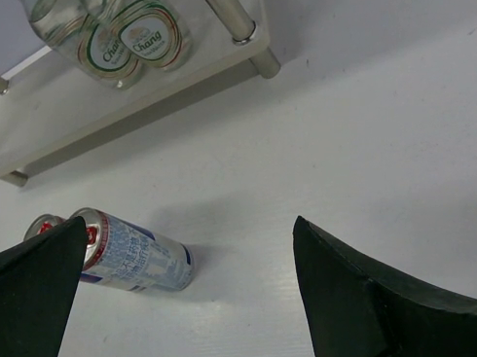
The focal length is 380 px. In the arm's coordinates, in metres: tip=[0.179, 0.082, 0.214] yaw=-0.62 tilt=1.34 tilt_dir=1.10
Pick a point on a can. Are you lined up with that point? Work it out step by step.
Can: at (129, 257)
Going straight down, the gripper lands at: (341, 294)
Gap right in the image ≈ -0.143 m
Gap up in the image ≈ 0.030 m
Image right, in the arm's axes = (cos(yaw), sin(yaw)) = (cos(-0.62), sin(-0.62)) = (0.814, -0.581)
Image up, in the arm's axes = (-sin(yaw), cos(yaw)) = (0.581, 0.814)
Move = gap right × image right + gap up × image up = -0.143 × (0.814, -0.581) + 0.030 × (0.581, 0.814) = (-0.099, 0.108) m
Goal = tip + move = (0.179, 0.082) + (-0.099, 0.108) = (0.080, 0.190) m
Distance to move = √((-0.099)² + 0.108²) = 0.147 m
Lined up (within 0.02 m)? 0.147 ≥ 0.02, so no
